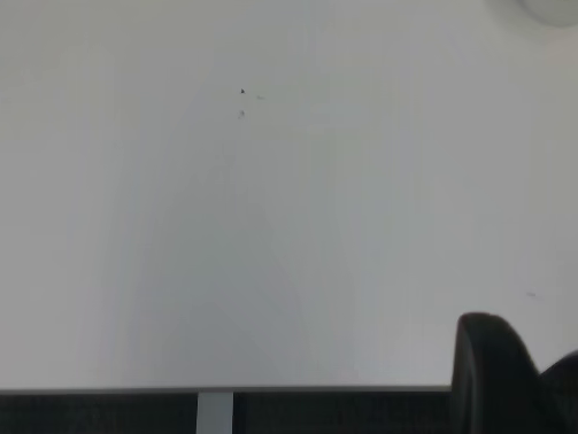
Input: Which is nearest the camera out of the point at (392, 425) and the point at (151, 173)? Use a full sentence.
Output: Between the point at (392, 425) and the point at (151, 173), the one more in the foreground is the point at (151, 173).
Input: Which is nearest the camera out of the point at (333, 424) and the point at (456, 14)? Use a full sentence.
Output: Between the point at (333, 424) and the point at (456, 14), the one more in the foreground is the point at (456, 14).
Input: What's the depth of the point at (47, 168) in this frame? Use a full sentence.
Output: The image puts the point at (47, 168) at a depth of 54.3cm.
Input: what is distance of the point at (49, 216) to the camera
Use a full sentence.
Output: From the lens, the point at (49, 216) is about 52.6cm away.
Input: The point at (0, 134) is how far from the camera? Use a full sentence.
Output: The point at (0, 134) is at a depth of 55.6cm.
